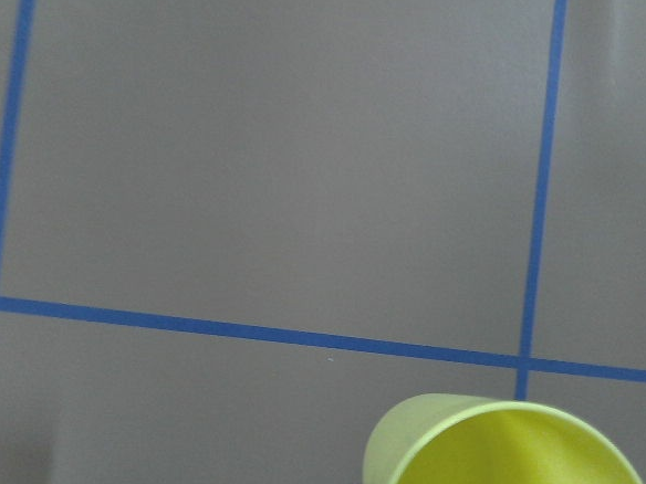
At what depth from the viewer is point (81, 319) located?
15.62 inches

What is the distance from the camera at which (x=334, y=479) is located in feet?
1.357

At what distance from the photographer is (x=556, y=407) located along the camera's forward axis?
434 millimetres

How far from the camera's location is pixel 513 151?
1.436ft

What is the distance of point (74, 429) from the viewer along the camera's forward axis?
1.293 feet

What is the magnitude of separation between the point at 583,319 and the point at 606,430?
9.7 centimetres

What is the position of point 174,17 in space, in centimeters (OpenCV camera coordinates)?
(-11.8, -17.9, 41.0)

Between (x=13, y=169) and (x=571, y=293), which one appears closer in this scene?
(x=13, y=169)

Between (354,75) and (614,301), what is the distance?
297 millimetres

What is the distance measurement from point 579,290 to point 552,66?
196 millimetres

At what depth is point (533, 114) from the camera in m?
0.440

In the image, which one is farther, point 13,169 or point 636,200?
point 636,200

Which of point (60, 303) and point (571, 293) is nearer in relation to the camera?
point (60, 303)

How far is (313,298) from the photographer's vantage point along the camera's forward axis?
16.40 inches

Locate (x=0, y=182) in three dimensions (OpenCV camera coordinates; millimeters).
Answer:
(-244, -45, 393)

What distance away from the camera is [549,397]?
43.4cm

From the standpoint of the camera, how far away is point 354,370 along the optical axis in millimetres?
418

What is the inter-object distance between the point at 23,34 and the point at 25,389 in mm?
271

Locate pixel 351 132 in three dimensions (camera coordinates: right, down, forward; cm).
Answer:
(2.3, -9.1, 42.4)

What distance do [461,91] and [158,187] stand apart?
10.33 inches

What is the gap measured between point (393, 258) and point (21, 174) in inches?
11.65
